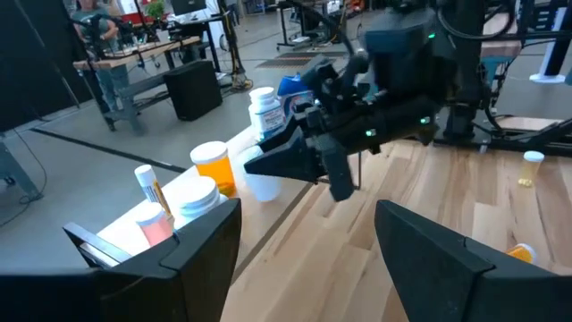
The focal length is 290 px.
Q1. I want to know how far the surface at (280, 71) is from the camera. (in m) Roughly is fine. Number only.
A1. 4.6

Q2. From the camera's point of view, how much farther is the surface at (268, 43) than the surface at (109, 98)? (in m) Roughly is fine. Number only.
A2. 2.5

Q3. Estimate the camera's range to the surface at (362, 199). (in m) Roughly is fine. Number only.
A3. 0.6

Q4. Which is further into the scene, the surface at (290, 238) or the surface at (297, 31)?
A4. surface at (297, 31)

